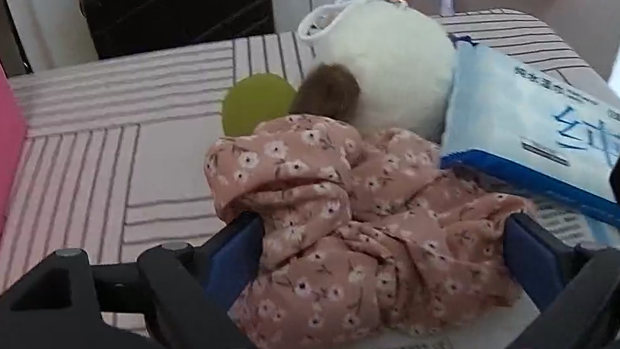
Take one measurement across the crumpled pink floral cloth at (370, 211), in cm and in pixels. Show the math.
Real size ≈ 6.4 cm
Opposite edges: (355, 127), (393, 329)
Size in the image = √((393 − 355)² + (329 − 127)²) = 206 px
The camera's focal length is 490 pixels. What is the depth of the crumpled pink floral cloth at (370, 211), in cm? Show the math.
Distance from the camera = focal length × real size ÷ size in the image = 490 × 6.4 ÷ 206 = 15.2 cm
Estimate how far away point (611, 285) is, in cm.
8.1
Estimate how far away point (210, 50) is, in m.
0.304
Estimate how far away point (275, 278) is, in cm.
12.9
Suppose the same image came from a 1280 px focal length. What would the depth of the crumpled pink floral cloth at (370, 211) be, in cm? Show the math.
Distance from the camera = focal length × real size ÷ size in the image = 1280 × 6.4 ÷ 206 = 39.8 cm
